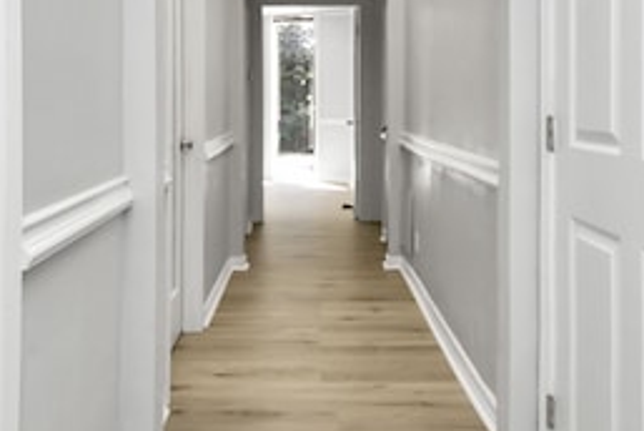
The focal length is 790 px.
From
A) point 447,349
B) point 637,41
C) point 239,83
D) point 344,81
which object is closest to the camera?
point 637,41

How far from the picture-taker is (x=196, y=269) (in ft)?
12.6

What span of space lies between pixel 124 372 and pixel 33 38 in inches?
44.9

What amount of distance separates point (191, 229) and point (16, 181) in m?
2.62

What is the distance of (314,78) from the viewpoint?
1052 centimetres

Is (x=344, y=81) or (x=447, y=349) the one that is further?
(x=344, y=81)

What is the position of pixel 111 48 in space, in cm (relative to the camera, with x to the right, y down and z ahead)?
(-54, -43, 200)

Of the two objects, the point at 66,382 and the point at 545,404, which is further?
the point at 545,404

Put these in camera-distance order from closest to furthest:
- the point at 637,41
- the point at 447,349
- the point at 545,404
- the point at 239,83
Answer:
the point at 637,41, the point at 545,404, the point at 447,349, the point at 239,83

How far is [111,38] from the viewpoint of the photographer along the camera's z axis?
1.99 meters

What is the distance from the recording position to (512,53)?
7.00 feet

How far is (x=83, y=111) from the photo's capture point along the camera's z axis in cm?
176

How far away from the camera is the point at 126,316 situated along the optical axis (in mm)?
2240

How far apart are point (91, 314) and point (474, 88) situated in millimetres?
1716

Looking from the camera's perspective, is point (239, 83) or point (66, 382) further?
point (239, 83)

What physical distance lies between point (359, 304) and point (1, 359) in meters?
3.23

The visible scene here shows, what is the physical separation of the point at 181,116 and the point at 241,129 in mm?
1943

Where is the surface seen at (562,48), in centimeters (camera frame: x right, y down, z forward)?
(62, -43, 201)

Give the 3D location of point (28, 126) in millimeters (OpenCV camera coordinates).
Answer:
(-518, -160, 1385)

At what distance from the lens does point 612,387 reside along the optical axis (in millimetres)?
1813

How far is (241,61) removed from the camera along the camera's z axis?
5365 mm

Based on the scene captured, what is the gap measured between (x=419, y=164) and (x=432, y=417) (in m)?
1.90

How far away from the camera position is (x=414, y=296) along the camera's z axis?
456 centimetres
